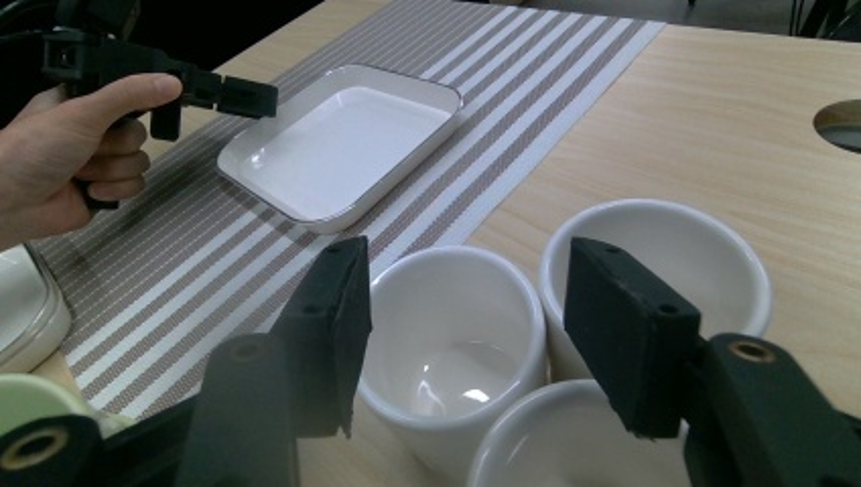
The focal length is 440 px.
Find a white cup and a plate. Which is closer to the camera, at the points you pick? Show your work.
White cup: pixel (455, 358), depth ≈ 19.7 cm
Plate: pixel (321, 157), depth ≈ 32.9 cm
Compare the depths: 19.7 < 32.9
Closer to the camera: white cup
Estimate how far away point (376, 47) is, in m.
0.435
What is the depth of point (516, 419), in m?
0.113
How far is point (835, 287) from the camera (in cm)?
18.4
